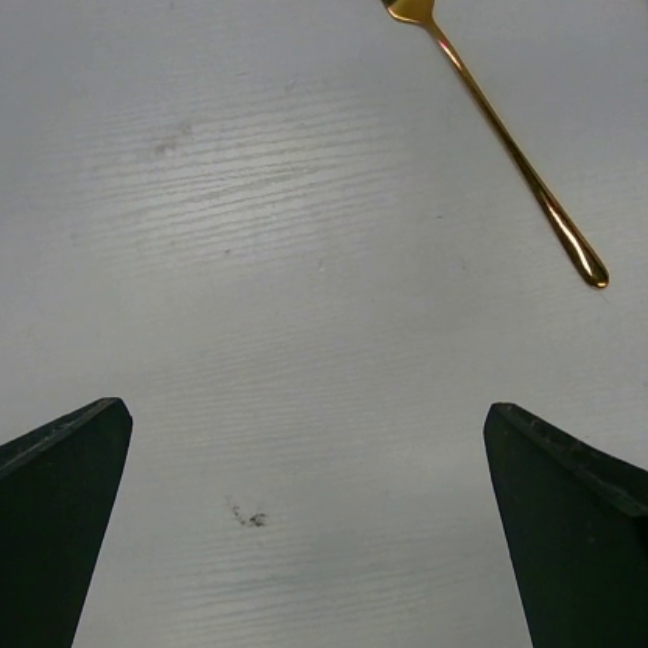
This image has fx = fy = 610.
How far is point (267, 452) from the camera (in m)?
0.293
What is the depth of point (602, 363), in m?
0.285
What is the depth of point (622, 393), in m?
0.285
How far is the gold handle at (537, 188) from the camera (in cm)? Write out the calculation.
Actual size: about 14.9 cm
Endpoints: (428, 24), (604, 287)
Size in pixels = sqrt((604 - 428)^2 + (287 - 24)^2) = 316 px
Depth = focal length * actual size / size in pixels = 610 * 14.9 / 316 = 28.8 cm
